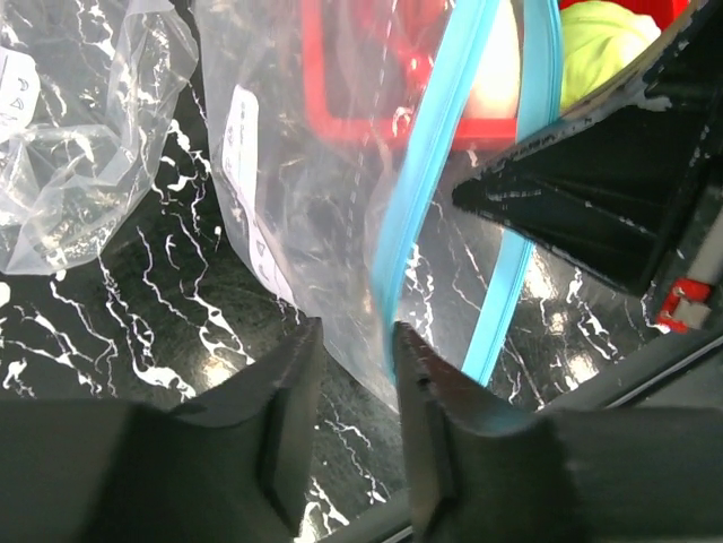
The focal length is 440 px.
Input: Estimate the camera's range to the spot at (359, 459).
Output: 358 mm.
Input: Which is nearer in depth, the spot at (18, 289) or the spot at (521, 230)?
Output: That's the spot at (521, 230).
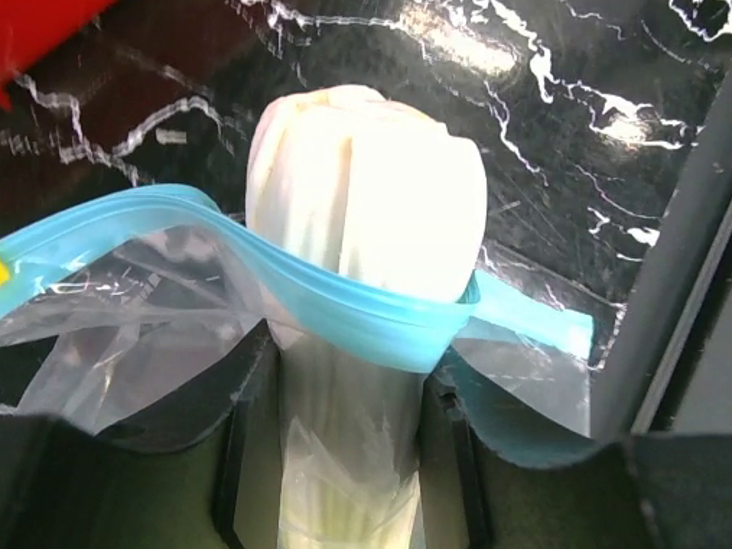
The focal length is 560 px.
Input: Estimate the camera's range to the spot at (402, 15).
Output: 226 mm.
Input: Which is nearer in depth, the spot at (547, 185) or the spot at (270, 201)?
Output: That's the spot at (270, 201).
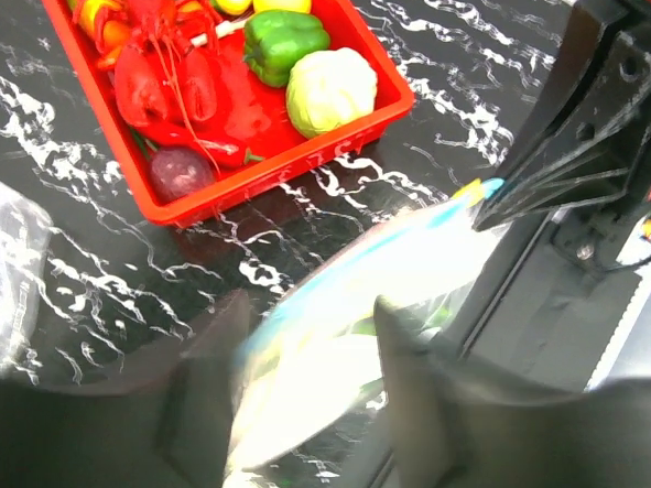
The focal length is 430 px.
Input: Estimate the camera's range to the spot at (370, 470).
Output: 406 mm.
Input: Which is nearer in depth, the spot at (185, 129) or the spot at (497, 138)?
Output: That's the spot at (185, 129).
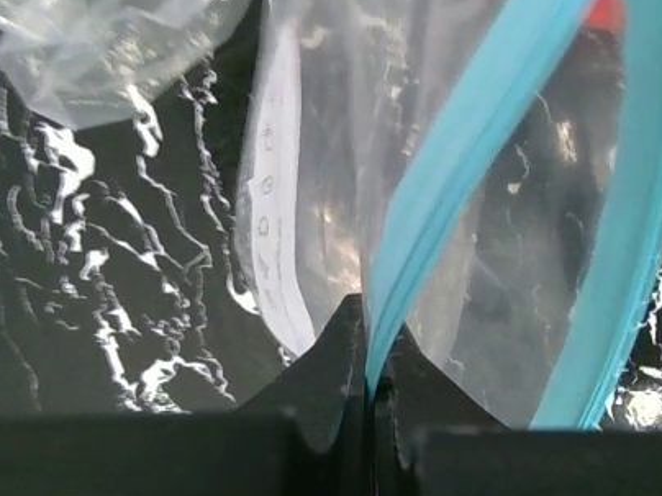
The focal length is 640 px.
Input: Estimate the camera's range to the spot at (590, 94).
Output: 321 mm.
